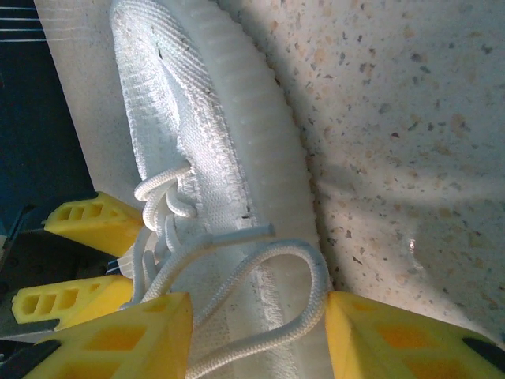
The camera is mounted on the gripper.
Along the tool axis, the sneaker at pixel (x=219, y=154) sits beyond the tool tip by 4.0 cm.
To line the gripper up with the sneaker, it needs to move 1.4 cm to the left.
In gripper coordinates, the vertical delta from the gripper's pointing axis to the sneaker is 3.5 cm up.
